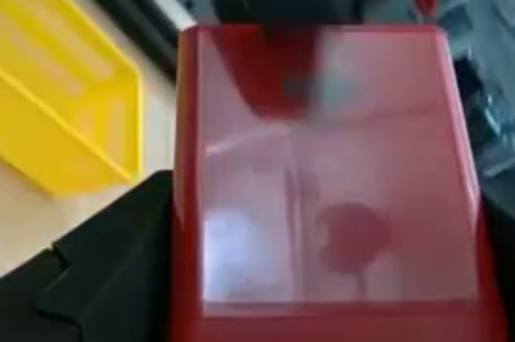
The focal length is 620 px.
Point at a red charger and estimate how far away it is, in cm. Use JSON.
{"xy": [335, 297], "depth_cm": 7.8}
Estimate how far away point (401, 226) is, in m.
0.083
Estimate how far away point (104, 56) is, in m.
0.443
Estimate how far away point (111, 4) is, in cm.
58.6
